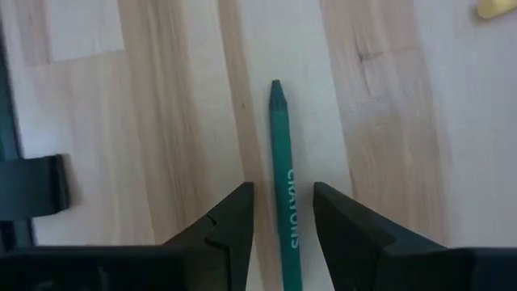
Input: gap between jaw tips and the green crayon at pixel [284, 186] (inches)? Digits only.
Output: 0.1
